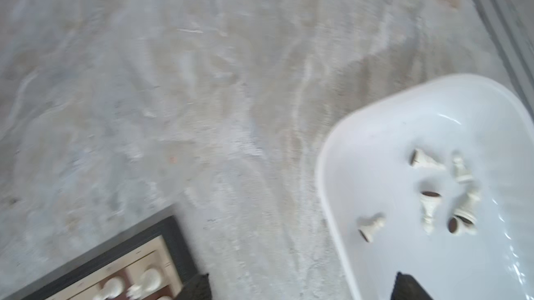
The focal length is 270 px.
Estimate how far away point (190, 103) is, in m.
0.286
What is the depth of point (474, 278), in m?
0.254
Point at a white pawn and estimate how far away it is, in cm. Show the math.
Location: (149, 282)
Opposite edges: (131, 299), (159, 271)
Apparent span = √((159 - 131)² + (299 - 271)²) = 40 px
Real span ≈ 3.9 cm
Depth = focal length × real span / apparent span = 270 × 3.9 / 40 = 26.3 cm
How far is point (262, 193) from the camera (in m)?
0.273
